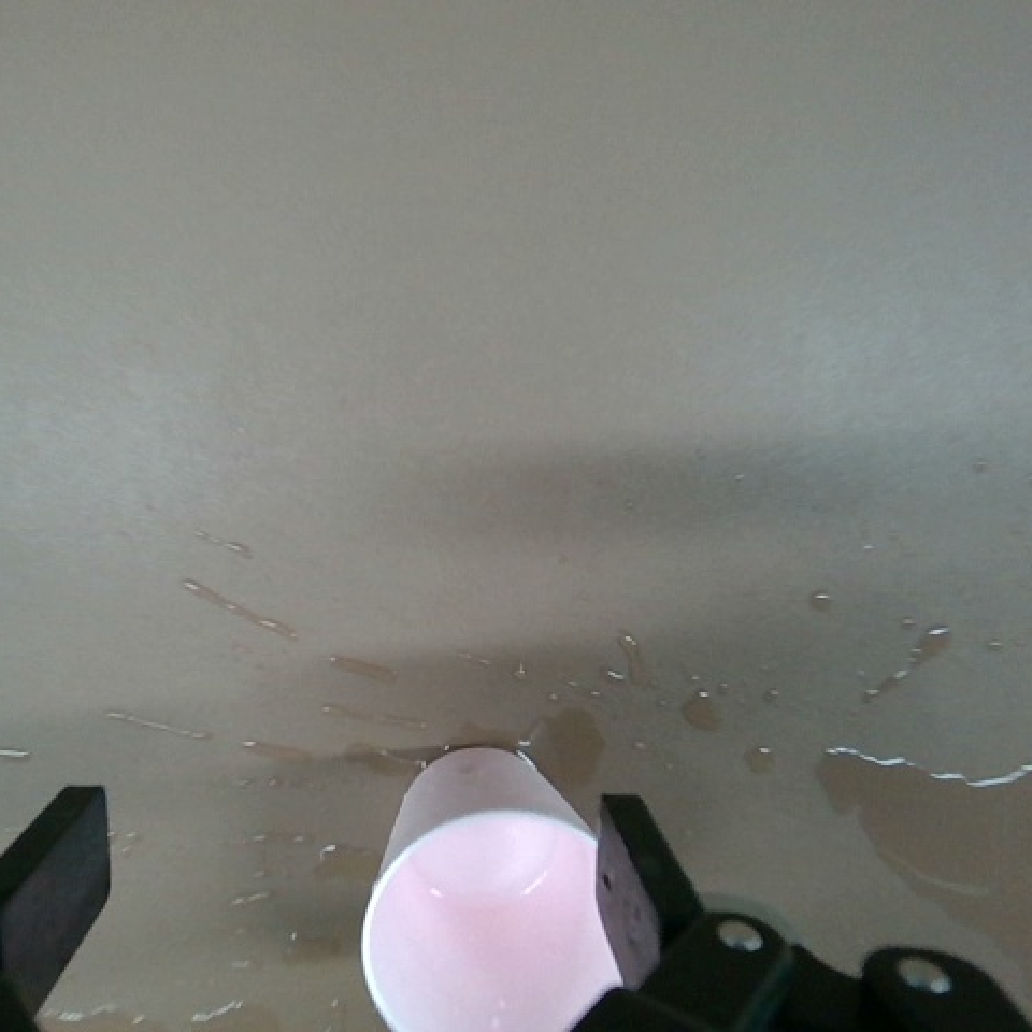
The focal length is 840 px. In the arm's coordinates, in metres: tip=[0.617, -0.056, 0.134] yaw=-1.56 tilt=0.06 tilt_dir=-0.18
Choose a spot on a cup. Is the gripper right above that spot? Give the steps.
Cup: pixel (502, 968)
Where the gripper would land: (375, 684)
Gap right in the picture ~ 0.040 m
Gap up in the picture ~ -0.084 m
Picture right, in the arm's axes = (cos(yaw), sin(yaw)) = (cos(-1.56), sin(-1.56)) = (0.011, -1.000)
Picture up, in the arm's axes = (-sin(yaw), cos(yaw)) = (1.000, 0.011)
Move = gap right * picture right + gap up * picture up = 0.040 * (0.011, -1.000) + (-0.084) * (1.000, 0.011) = (-0.084, -0.041) m
Goal = tip + move = (0.617, -0.056) + (-0.084, -0.041) = (0.533, -0.097) m
Length of the move = sqrt((-0.084)**2 + (-0.041)**2) = 0.093 m
Lined up (within 0.02 m)? 0.093 >= 0.02, so no
